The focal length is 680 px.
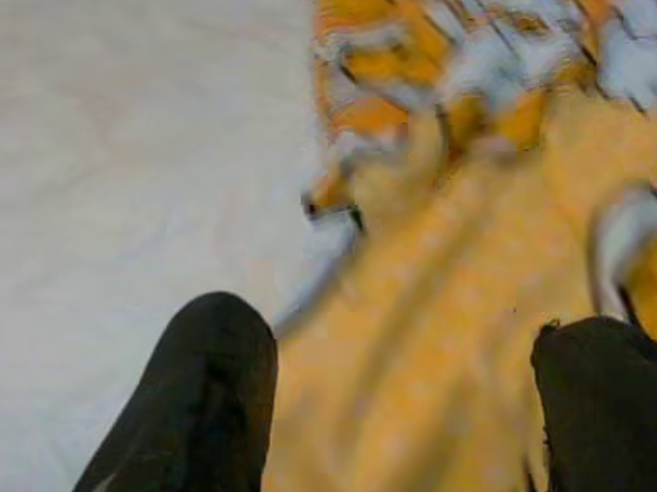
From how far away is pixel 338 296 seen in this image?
341mm

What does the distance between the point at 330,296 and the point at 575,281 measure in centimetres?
12.3

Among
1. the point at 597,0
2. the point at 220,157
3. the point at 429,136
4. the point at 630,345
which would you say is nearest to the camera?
the point at 630,345

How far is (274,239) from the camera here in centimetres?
44.1

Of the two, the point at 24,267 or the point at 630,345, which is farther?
the point at 24,267

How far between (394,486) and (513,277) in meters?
0.122

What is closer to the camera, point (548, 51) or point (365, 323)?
point (365, 323)

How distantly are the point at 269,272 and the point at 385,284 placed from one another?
10.1 cm

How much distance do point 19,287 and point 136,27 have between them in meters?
0.505

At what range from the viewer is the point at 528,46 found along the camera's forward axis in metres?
0.569

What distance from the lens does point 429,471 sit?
289 mm

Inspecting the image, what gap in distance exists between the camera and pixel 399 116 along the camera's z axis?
501mm

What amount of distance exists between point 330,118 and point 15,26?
2.008 feet

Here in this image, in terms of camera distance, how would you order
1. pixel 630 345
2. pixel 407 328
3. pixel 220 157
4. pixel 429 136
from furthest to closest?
pixel 220 157 > pixel 429 136 > pixel 407 328 > pixel 630 345

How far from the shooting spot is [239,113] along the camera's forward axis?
60.4cm

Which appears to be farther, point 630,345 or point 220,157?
point 220,157

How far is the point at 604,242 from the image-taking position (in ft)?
1.173

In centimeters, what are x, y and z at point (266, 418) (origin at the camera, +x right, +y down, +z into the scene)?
(-0.9, 2.4, 9.3)

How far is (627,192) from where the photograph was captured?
39.2cm

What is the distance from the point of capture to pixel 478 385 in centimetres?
30.1

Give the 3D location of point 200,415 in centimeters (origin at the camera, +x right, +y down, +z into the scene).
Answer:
(-1.3, 1.7, 6.8)

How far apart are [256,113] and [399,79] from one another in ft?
0.418

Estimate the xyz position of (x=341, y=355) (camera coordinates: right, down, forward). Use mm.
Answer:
(6, 51, 316)
